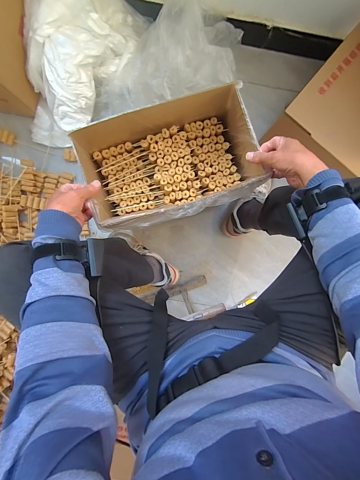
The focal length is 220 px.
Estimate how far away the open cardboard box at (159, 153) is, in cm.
50.8
